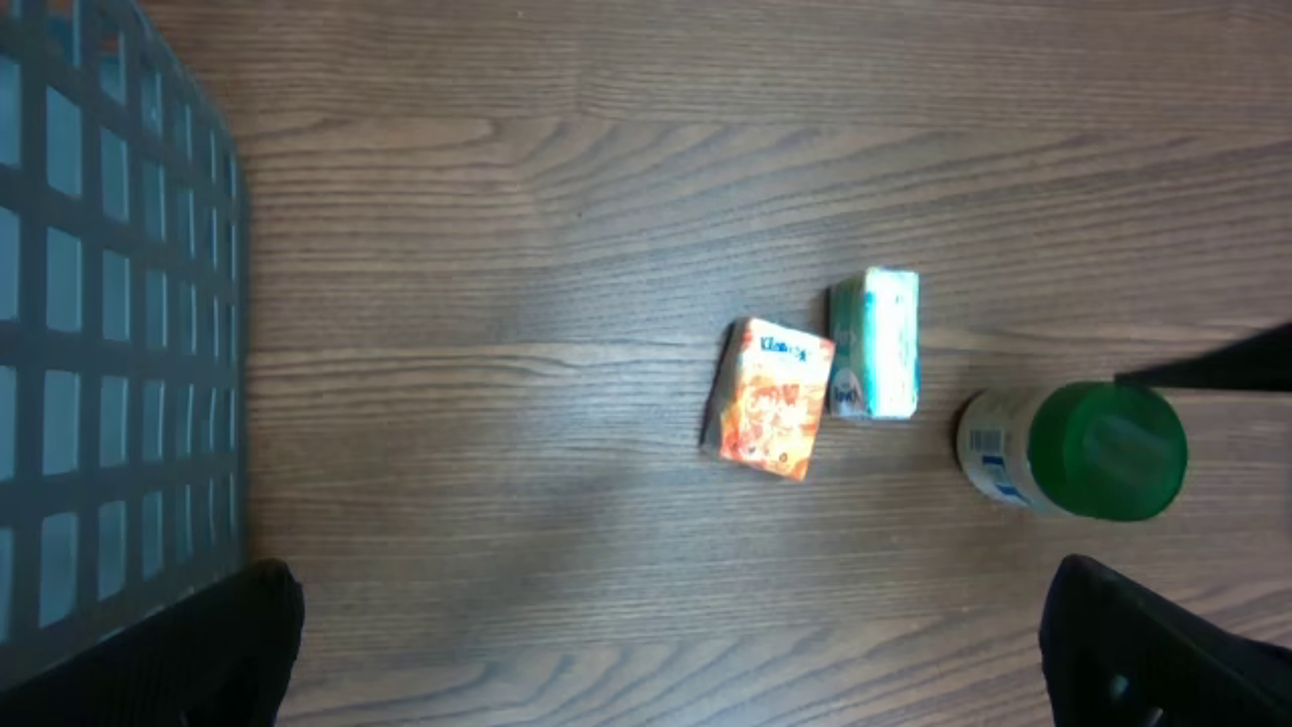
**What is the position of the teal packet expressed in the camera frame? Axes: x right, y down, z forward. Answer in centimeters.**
(11.2, -3.4, 32.4)

